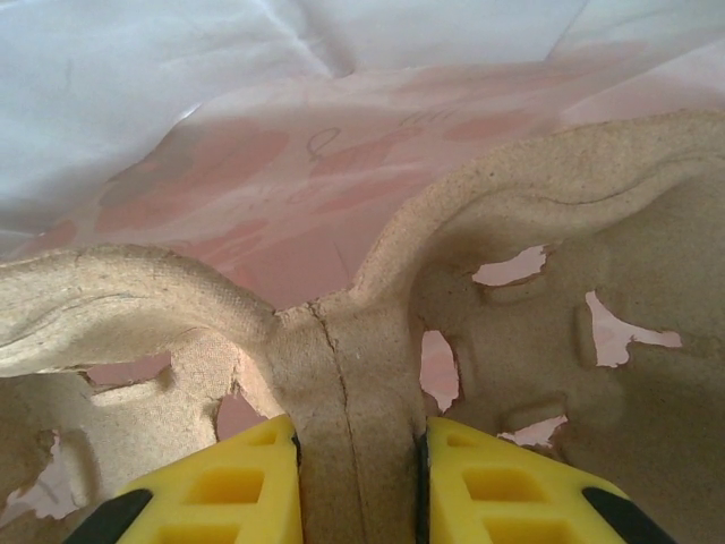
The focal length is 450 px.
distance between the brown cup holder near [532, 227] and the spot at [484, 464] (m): 0.047
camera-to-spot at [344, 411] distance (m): 0.077
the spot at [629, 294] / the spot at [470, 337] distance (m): 0.044
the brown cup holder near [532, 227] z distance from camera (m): 0.090
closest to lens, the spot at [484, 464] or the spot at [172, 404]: spot at [484, 464]
